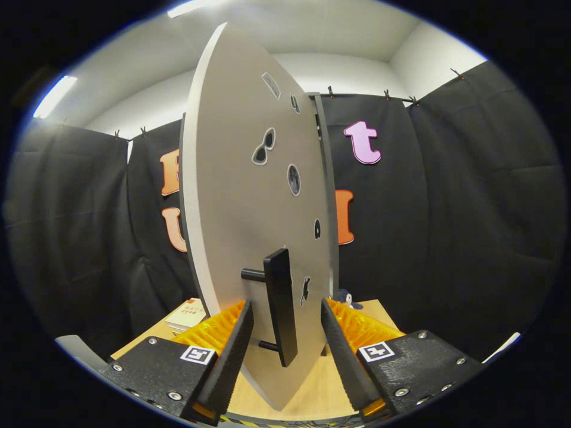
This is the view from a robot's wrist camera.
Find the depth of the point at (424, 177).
about 89.5 cm
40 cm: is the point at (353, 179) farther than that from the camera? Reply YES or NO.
YES
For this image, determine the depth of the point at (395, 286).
about 93.5 cm
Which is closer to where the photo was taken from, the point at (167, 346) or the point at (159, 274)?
the point at (167, 346)
